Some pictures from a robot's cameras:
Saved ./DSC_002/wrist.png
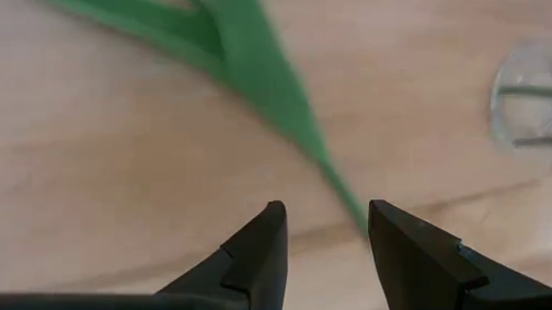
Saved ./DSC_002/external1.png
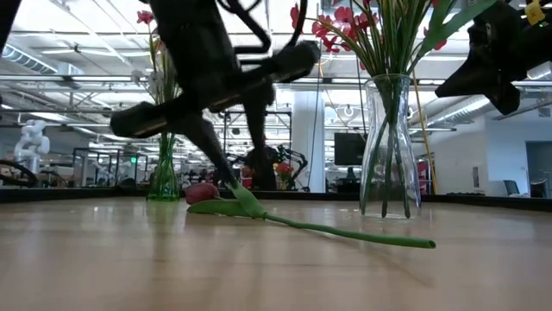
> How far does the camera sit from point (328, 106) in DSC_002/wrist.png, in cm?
14.5 centimeters
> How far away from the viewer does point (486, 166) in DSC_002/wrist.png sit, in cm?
18.2 centimeters
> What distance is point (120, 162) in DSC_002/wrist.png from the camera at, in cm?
12.3 centimeters
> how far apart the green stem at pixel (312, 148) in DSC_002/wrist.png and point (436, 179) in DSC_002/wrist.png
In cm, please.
7.1 centimeters
